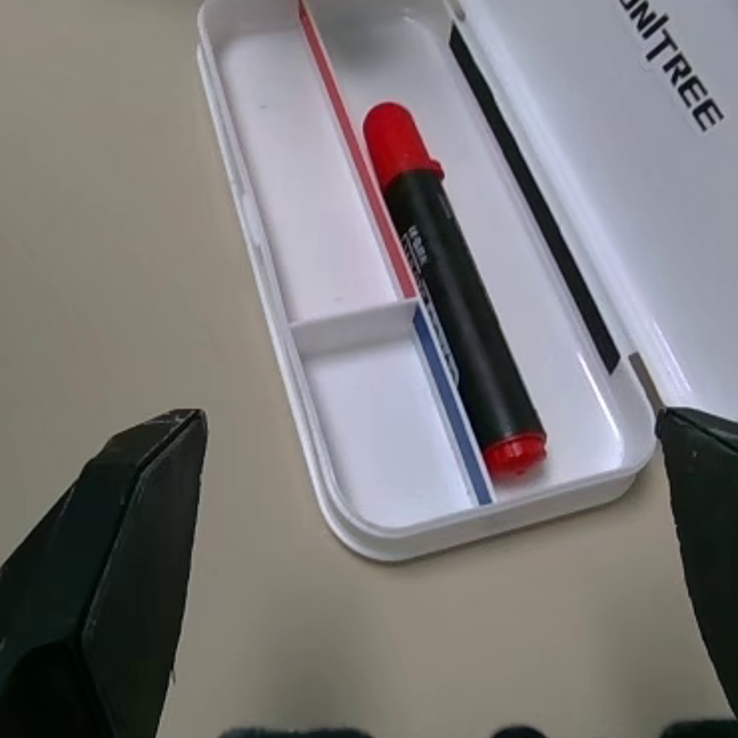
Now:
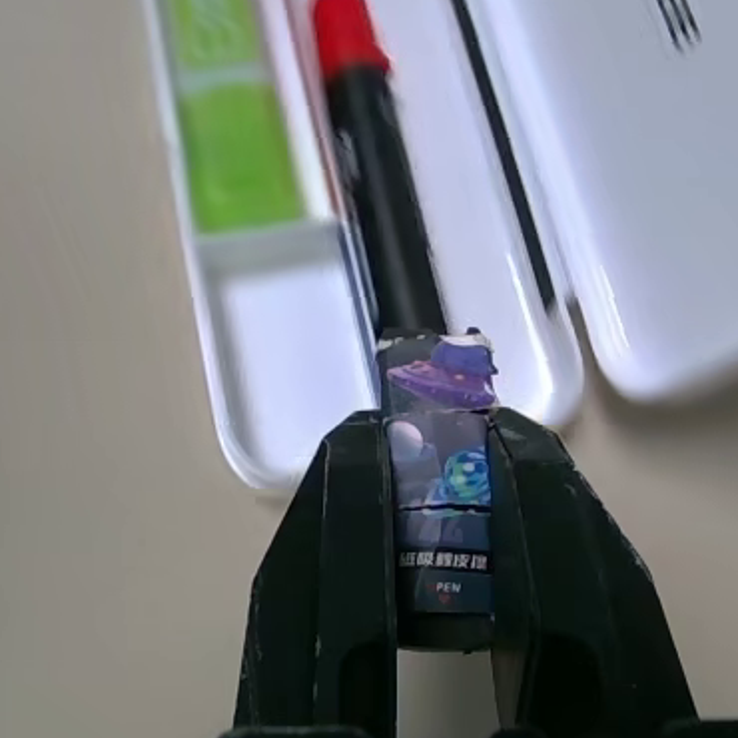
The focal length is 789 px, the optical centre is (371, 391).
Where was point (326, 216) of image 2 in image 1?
[400, 299]
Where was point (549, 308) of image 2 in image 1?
[612, 365]
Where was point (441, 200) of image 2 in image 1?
[499, 281]
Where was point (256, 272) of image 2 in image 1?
[341, 353]
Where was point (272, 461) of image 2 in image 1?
[371, 520]
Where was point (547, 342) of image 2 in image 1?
[611, 398]
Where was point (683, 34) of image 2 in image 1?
[706, 116]
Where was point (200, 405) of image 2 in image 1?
[298, 477]
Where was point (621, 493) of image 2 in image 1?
hidden
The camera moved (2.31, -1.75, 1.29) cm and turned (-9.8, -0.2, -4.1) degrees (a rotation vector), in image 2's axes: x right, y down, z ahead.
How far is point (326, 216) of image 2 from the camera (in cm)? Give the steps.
Same point in image 1: (400, 299)
Lens distortion: small
With the camera's turn undone = (400, 299) rotated by (9.8, 0.2, 4.1) degrees = (416, 161)
Shift in x = 416 - 326 = 90 px
Pixels from centre = 416 - 371 = 45 px
Depth = (focal length * move right - pixels from centre * move ahead) / shift = (789 * 2.31 - 45 * 1.29) / 90 = (1822.59 - 58.05) / 90 = 1764.54 / 90 = 19.6 cm
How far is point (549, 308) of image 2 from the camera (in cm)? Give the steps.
Same point in image 1: (612, 365)
Lens distortion: small
With the camera's turn undone = (612, 365) rotated by (9.8, 0.2, 4.1) degrees = (626, 246)
Shift in x = 626 - 549 = 77 px
Pixels from centre = 626 - 371 = 255 px
Depth = (focal length * move right - pixels from centre * move ahead) / shift = (789 * 2.31 - 255 * 1.29) / 77 = (1822.59 - 328.95) / 77 = 1493.64 / 77 = 19.4 cm
